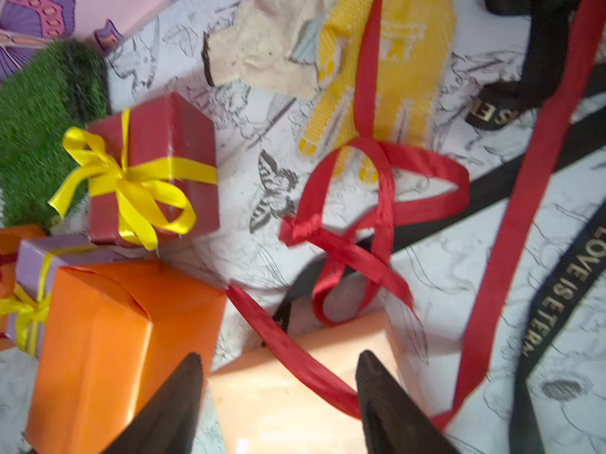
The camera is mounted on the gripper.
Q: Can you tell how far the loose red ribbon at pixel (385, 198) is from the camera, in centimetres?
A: 25 centimetres
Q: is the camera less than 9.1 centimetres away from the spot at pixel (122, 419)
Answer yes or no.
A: no
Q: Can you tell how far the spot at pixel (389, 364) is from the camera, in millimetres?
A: 192 millimetres
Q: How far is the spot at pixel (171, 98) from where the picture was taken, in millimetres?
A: 240 millimetres
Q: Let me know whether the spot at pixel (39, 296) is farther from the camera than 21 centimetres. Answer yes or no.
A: yes
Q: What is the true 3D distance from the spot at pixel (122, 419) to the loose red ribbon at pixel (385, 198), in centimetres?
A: 29 centimetres
